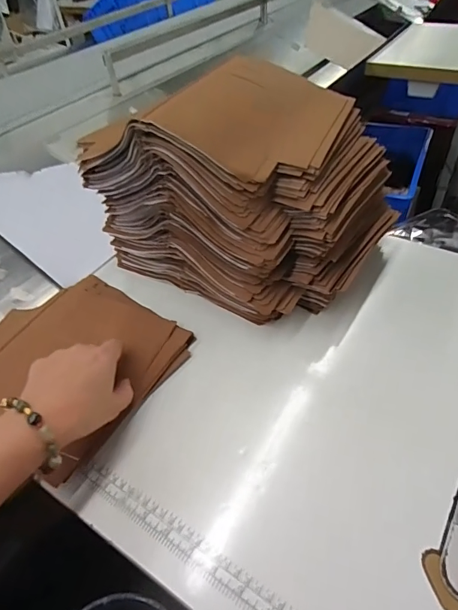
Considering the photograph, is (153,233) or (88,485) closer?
(88,485)

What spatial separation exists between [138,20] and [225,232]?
5.035 feet

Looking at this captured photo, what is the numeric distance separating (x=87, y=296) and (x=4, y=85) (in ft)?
3.06

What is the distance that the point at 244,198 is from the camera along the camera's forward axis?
44.8 cm

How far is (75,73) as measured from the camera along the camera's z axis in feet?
3.97

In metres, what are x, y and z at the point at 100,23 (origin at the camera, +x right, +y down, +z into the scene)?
(-0.485, -1.061, 1.577)

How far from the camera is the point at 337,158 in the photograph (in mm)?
496

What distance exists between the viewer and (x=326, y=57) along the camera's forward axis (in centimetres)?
137.7

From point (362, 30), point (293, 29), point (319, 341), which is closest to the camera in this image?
point (319, 341)

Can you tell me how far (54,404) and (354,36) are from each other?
66.48 inches

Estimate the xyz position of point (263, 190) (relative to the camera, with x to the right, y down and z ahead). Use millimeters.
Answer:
(38, -125, 456)

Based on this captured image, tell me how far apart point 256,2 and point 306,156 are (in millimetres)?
1214

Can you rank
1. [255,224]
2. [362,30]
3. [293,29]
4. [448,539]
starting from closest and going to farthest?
[448,539] < [255,224] < [293,29] < [362,30]

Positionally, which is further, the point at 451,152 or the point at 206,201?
the point at 451,152

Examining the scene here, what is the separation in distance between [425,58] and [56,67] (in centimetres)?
182.5

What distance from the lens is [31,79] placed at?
1.17 metres

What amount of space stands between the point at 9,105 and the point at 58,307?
0.91 metres

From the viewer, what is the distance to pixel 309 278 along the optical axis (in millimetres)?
479

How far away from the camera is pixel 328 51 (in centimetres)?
140.1

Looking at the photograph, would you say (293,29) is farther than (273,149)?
Yes

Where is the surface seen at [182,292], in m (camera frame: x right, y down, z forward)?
(-0.063, -0.018, 0.571)

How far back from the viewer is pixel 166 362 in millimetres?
479

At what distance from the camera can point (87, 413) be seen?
370mm
